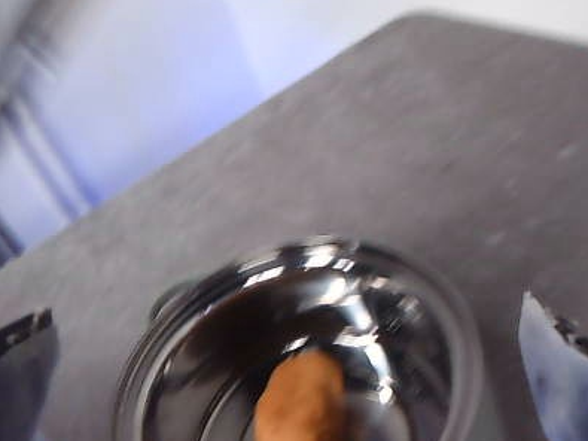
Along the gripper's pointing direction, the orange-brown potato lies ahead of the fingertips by 24.2 cm.
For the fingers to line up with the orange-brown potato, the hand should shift 0.5 cm to the right.
